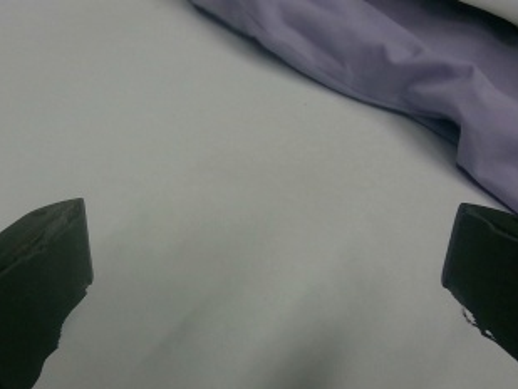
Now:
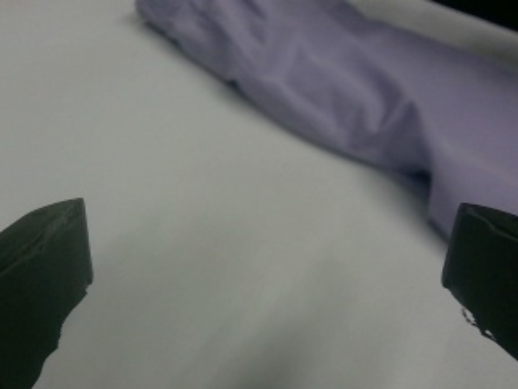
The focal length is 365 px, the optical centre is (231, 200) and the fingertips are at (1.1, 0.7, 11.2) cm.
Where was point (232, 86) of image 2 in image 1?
[253, 42]
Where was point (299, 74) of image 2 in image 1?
[315, 23]
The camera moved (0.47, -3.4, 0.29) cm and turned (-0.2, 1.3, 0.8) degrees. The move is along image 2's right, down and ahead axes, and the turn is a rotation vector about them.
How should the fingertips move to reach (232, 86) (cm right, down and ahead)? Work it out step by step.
Match in image 1: (253, 42)
Lens distortion: small
Corrected for the turn = (253, 42) rotated by (0.2, -1.3, -0.8) degrees = (243, 40)
Parallax in y = 40 - 86 = -46 px
Pixels from centre = 40 - 200 = -160 px
Depth = (focal length * move down - pixels from centre * move ahead) / parallax = (365 * (-3.4) - (-160) * 0.29) / (-46) = (-1241 - (-46.4)) / (-46) = -1194.6 / (-46) = 26.0 cm
Right of the camera = (x - centre x) * depth / focal length = (232 - 231) * 26.0 / 365 = 0.1 cm
Down from the camera = (y - centre y) * depth / focal length = (86 - 200) * 26.0 / 365 = -8.1 cm
From the fingertips = (right, down, depth) - fingertips = (0.1, -8.1, 26.0) - (1.1, 0.7, 11.2) = (-1.0, -8.8, 14.8) cm
Between the fingers? no
